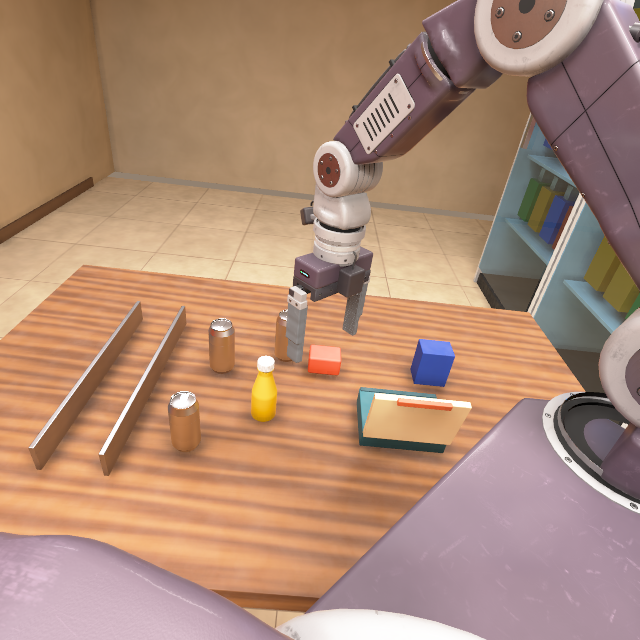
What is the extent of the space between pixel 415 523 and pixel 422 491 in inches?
22.56

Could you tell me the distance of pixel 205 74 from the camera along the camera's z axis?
4333 mm

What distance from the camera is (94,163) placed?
442.2 cm

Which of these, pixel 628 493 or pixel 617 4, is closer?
pixel 617 4

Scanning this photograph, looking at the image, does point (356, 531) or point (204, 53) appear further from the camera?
point (204, 53)

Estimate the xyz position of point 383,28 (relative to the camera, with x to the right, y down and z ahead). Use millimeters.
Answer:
(600, -2754, 4089)

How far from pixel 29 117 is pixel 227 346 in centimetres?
354.1

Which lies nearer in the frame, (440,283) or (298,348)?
(298,348)

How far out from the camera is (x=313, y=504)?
0.784 m

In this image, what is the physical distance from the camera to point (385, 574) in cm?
27.4

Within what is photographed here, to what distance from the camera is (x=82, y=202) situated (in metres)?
4.020

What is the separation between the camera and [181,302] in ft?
4.238

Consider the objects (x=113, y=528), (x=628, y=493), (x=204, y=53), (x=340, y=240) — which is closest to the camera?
(x=628, y=493)

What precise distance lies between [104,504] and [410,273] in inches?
120.78

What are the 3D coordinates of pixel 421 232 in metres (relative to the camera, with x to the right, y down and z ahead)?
(1.016, -0.876, 4.330)

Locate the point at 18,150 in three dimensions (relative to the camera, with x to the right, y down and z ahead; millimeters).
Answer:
(-2293, -1289, 3291)

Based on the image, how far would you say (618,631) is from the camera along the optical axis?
26.0cm

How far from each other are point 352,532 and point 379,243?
343.4 centimetres

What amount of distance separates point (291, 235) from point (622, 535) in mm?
3737

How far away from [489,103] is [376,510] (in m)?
4.723

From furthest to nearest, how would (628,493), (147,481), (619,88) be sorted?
(147,481) → (628,493) → (619,88)

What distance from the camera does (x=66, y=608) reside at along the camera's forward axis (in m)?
0.090

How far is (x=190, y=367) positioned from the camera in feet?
3.463
